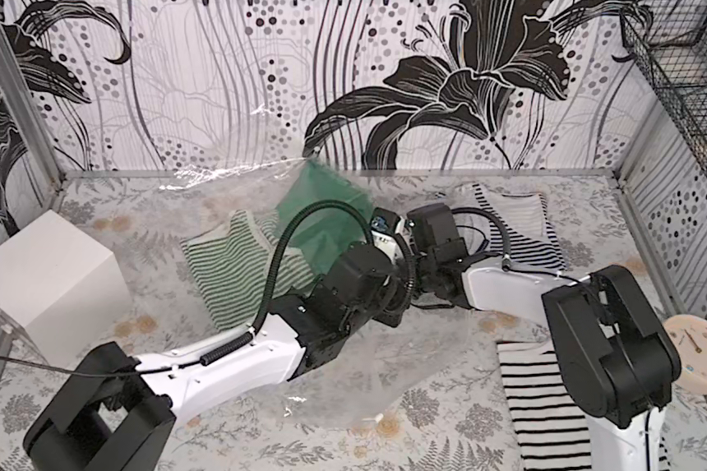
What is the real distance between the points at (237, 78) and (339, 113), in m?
0.21
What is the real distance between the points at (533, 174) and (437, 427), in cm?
61.2
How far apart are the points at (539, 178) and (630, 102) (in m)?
0.21
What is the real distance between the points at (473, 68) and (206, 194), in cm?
56.3
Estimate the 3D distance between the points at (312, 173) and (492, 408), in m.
0.56
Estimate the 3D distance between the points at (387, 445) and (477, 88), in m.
0.67
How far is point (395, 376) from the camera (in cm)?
94.9
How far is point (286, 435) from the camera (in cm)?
89.2
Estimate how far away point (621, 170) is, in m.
1.25
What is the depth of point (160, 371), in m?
0.50
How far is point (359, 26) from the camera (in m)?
1.03
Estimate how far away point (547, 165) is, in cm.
126.5
